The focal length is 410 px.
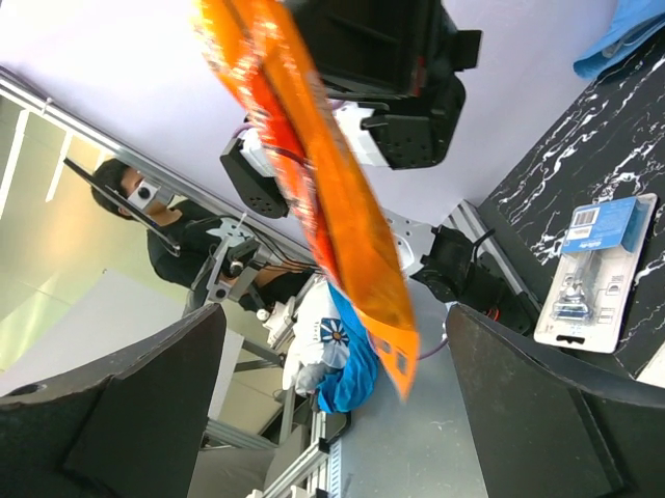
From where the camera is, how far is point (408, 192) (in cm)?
86.3

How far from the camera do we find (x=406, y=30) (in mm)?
199

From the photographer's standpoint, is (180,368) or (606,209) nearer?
(180,368)

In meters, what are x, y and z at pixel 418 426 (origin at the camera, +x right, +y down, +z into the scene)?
(0.125, 0.266, 0.619)

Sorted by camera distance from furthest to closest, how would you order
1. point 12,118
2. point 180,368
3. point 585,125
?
point 12,118 > point 585,125 > point 180,368

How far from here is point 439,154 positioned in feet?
1.103

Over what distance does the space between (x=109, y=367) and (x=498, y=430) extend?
8.9 centimetres

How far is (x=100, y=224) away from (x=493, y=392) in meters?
3.126

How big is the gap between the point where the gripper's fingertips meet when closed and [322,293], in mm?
826

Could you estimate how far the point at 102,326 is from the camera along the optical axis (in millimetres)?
2296

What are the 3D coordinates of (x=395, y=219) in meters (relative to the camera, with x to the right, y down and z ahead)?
(0.078, -0.045, 0.544)

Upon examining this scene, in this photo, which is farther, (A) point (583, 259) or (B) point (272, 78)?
(A) point (583, 259)

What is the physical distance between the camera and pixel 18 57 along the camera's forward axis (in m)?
0.731

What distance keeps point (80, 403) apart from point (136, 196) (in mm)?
856

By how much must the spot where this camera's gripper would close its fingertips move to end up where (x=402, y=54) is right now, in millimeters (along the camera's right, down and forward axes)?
(35, -118, 52)

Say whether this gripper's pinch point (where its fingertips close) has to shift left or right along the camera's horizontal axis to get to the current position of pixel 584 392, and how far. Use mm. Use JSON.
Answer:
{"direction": "right", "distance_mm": 41}

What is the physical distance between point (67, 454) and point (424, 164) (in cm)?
33.0

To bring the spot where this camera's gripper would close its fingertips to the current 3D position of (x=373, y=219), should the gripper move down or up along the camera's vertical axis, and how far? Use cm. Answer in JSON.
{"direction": "up", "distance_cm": 3.1}

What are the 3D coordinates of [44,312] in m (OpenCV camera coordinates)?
(-2.201, 0.448, 3.027)

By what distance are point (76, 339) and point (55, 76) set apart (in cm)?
185.2

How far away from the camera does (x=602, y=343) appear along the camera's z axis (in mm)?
430

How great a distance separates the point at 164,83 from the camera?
749 millimetres

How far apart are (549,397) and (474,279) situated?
52.5 cm

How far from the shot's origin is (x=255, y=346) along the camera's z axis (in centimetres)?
308.1

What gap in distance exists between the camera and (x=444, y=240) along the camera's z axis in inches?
21.79

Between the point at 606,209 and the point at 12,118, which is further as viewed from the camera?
the point at 12,118

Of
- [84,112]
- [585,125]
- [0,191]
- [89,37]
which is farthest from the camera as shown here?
[0,191]
